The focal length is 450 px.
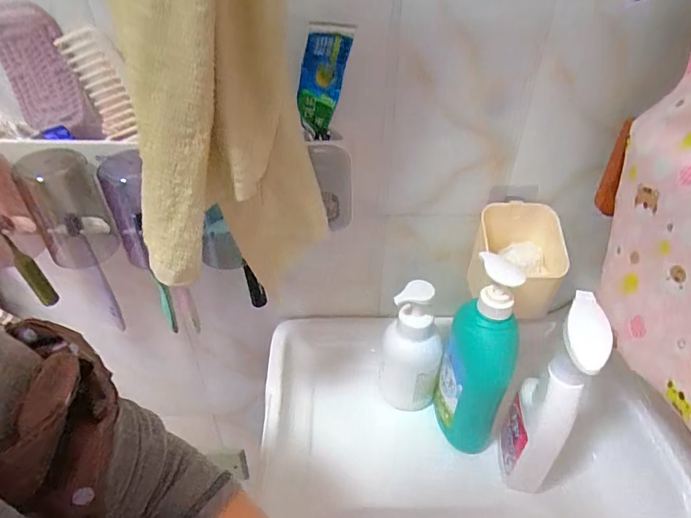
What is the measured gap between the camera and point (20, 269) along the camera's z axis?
0.529 meters

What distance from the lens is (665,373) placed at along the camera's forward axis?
15.02 inches

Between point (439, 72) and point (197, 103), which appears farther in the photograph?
point (439, 72)

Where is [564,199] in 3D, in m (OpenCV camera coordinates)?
(0.274, -0.075, 0.563)

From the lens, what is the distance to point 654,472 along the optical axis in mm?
509

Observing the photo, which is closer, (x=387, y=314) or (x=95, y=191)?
(x=95, y=191)

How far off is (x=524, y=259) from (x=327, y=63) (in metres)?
0.343

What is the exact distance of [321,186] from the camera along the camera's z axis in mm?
498

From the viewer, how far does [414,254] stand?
25.62 inches

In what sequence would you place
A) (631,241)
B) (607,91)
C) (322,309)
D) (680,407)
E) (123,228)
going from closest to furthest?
(680,407) → (631,241) → (123,228) → (607,91) → (322,309)

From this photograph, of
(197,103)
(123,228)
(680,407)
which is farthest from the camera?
(123,228)

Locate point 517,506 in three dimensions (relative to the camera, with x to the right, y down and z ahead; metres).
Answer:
(0.212, 0.304, 0.553)

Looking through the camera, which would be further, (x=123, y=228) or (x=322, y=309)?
(x=322, y=309)

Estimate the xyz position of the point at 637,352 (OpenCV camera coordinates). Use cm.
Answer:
(27.4, 8.8, 42.2)

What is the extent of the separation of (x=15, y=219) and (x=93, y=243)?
91 millimetres

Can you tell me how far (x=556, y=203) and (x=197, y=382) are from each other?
2.228ft

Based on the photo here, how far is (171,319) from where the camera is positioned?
57.7 cm

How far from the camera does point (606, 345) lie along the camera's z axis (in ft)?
1.291

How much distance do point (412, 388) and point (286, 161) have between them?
34.9 centimetres

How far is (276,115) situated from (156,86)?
0.110 meters

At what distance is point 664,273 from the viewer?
38.4 centimetres

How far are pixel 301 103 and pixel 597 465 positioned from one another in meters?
0.554

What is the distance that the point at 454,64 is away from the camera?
1.287 ft
